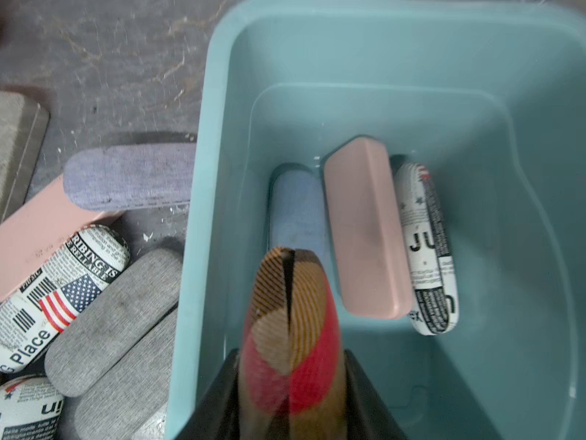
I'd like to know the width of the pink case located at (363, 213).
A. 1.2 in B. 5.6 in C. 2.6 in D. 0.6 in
C.
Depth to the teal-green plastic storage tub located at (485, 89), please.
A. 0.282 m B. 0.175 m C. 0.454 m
B.
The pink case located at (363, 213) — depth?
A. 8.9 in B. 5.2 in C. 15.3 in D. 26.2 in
A.
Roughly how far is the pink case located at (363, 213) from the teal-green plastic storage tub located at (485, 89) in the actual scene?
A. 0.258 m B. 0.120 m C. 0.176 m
B.
